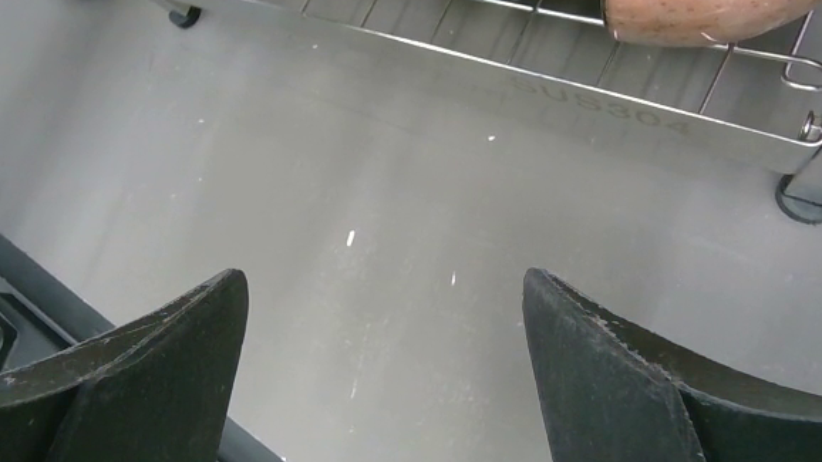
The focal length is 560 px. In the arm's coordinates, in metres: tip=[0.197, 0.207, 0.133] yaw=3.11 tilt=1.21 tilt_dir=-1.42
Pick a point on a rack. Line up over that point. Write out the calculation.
Rack: pixel (762, 100)
Where the gripper would land: (499, 320)
Gap right in the image ≈ 0.118 m
Gap up in the image ≈ 0.085 m
Image right, in the arm's axes = (cos(yaw), sin(yaw)) = (cos(3.11), sin(3.11)) = (-1.000, 0.032)
Image up, in the arm's axes = (-sin(yaw), cos(yaw)) = (-0.032, -1.000)
Move = gap right * image right + gap up * image up = 0.118 * (-1.000, 0.032) + 0.085 * (-0.032, -1.000) = (-0.121, -0.081) m
Target = tip + move = (0.197, 0.207) + (-0.121, -0.081) = (0.076, 0.126) m
Length of the move = sqrt((-0.121)^2 + (-0.081)^2) = 0.146 m
Lined up before moving (within 0.02 m)? 0.146 >= 0.02, so no
